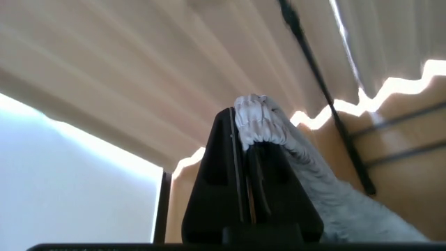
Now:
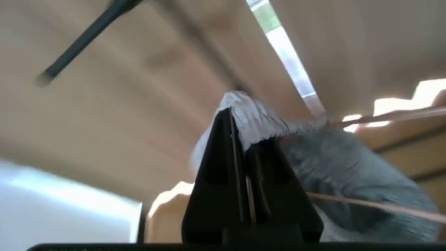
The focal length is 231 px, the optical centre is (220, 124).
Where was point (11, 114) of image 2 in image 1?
[54, 58]
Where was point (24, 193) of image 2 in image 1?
[60, 143]
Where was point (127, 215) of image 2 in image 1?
[151, 176]
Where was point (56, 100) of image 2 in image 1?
[96, 44]
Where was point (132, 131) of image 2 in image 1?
[165, 84]
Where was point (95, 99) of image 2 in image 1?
[134, 44]
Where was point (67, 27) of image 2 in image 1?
out of view
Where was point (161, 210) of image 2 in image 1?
[184, 174]
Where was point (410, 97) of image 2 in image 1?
out of view
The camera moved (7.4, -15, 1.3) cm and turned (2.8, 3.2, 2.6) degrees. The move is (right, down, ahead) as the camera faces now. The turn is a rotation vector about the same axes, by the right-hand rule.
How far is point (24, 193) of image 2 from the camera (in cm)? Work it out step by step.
Same point in image 1: (60, 143)
Lens distortion: small
Without the rotation = (60, 143) rotated by (-2.8, -3.2, -2.6) degrees = (40, 163)
Disparity in y = 163 − 193 = -30 px
Pixels from centre = 163 − 124 = 39 px
Depth = (focal length × move down − pixels from centre × move ahead) ÷ disparity = (231 × (-15) − 39 × 1.3) ÷ (-30) = (-3465 − 50.7) ÷ (-30) = -3515.7 ÷ (-30) = 117.2 cm
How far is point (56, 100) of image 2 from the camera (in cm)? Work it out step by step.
Same point in image 1: (96, 44)
Lens distortion: small
Without the rotation = (96, 44) rotated by (-2.8, -3.2, -2.6) degrees = (78, 60)
Disparity in y = 60 − 100 = -40 px
Pixels from centre = 60 − 124 = -64 px
Depth = (focal length × move down − pixels from centre × move ahead) ÷ disparity = (231 × (-15) − (-64) × 1.3) ÷ (-40) = (-3465 − (-83.2)) ÷ (-40) = -3381.8 ÷ (-40) = 84.5 cm
